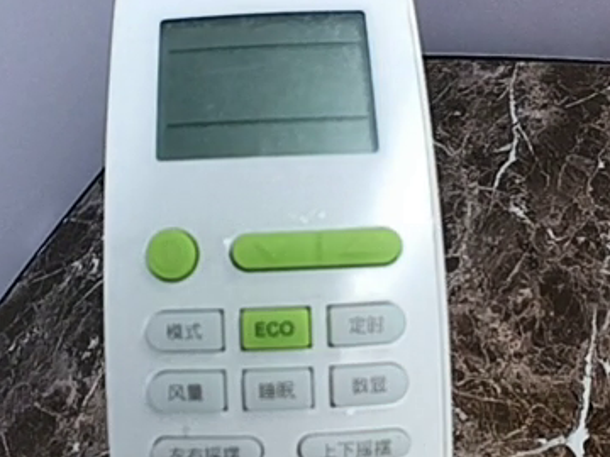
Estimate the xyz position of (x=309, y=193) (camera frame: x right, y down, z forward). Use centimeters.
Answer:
(0.1, -0.5, 9.1)

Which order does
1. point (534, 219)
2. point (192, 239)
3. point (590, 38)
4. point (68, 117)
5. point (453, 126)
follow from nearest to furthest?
point (192, 239) → point (534, 219) → point (453, 126) → point (590, 38) → point (68, 117)

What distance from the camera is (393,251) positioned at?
0.296 feet

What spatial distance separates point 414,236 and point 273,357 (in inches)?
1.14

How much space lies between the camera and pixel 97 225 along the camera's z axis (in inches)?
25.29

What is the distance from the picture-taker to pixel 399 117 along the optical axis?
9.4 centimetres

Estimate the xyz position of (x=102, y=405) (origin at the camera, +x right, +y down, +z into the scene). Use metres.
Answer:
(-0.173, 0.154, 0.466)

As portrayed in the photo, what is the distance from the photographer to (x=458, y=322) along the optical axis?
0.422 metres

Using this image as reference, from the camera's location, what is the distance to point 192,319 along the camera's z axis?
0.087m

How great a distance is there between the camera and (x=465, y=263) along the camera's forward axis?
1.497 feet

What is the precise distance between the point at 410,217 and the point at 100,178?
2.234 ft

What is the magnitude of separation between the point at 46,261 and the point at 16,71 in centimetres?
23.0

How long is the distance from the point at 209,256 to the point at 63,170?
0.684 metres

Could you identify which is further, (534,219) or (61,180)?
(61,180)

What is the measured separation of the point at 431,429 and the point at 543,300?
361 millimetres

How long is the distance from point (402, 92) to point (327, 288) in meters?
0.035

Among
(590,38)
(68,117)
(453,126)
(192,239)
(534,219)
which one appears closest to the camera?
(192,239)

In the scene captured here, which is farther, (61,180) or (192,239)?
(61,180)

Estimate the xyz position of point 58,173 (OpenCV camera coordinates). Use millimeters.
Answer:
(-314, -69, 693)

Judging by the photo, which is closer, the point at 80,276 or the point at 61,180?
the point at 80,276

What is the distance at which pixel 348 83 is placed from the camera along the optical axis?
3.70 inches

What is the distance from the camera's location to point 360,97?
9.4 centimetres

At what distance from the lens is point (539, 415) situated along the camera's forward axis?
1.160 feet
